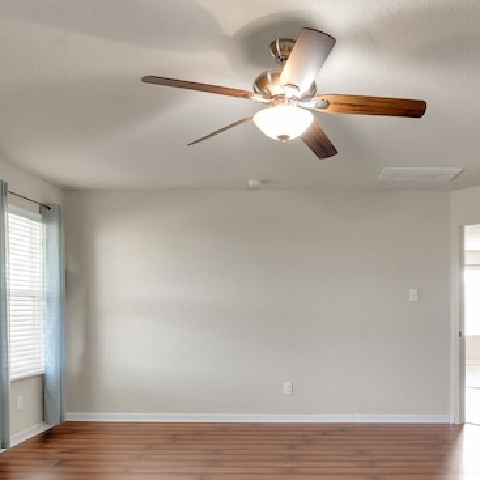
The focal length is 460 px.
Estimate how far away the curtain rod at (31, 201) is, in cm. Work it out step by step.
Opposite edges: (8, 193), (50, 209)
Real span ≈ 40.5 cm
Span in pixels = √((50 − 8)² + (209 − 193)²) = 45 px
Distance from the camera = focal length × real span / span in pixels = 460 × 40.5 / 45 = 414.0 cm
